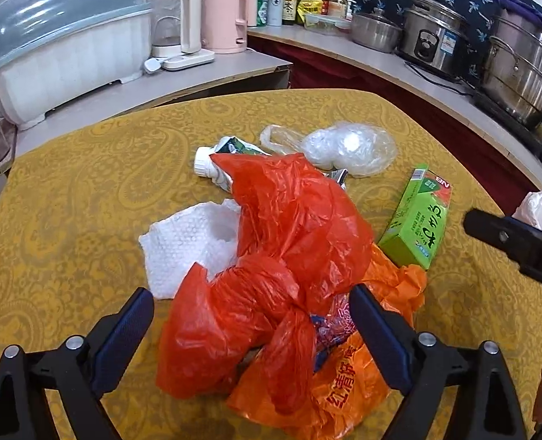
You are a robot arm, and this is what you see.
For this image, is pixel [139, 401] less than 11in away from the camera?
yep

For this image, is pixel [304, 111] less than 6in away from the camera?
nope

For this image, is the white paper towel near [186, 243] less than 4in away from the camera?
nope

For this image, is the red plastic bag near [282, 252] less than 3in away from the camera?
nope

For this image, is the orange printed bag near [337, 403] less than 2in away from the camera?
nope

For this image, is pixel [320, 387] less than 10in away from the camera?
yep

